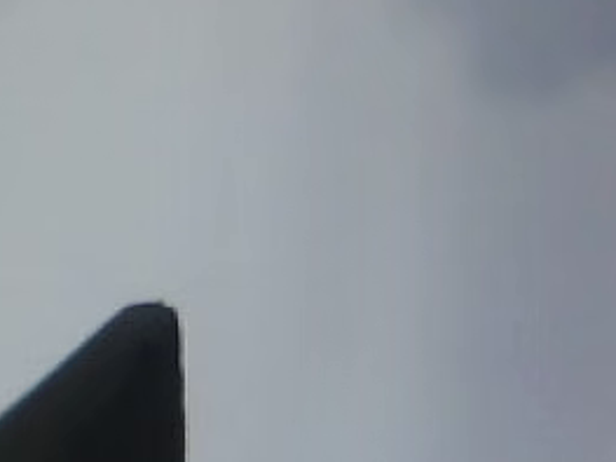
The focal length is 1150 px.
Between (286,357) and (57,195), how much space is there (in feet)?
0.23

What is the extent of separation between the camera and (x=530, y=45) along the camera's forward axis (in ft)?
0.97

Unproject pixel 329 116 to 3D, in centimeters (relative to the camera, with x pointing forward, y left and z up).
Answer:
(29.4, -0.5, 2.9)

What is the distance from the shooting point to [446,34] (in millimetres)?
294

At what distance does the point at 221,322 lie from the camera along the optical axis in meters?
0.30

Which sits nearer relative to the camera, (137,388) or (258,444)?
(137,388)

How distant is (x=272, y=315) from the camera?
0.979 feet

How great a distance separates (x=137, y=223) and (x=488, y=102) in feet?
0.31

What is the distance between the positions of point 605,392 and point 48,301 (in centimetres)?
14.4

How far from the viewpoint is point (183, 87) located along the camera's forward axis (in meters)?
0.29

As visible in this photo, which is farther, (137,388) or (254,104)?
(254,104)

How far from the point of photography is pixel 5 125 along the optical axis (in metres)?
0.29

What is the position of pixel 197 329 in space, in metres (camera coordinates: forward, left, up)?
(0.297, 0.027, -0.024)

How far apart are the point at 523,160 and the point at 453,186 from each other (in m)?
0.02

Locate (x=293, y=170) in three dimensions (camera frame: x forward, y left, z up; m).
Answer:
(0.295, 0.004, 0.015)

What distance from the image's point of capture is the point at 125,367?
0.347ft

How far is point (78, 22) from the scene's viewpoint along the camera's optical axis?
0.29 meters

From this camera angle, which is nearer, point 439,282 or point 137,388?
point 137,388

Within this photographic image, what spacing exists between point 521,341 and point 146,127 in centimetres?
11.1

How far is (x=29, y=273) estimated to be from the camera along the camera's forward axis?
293 mm
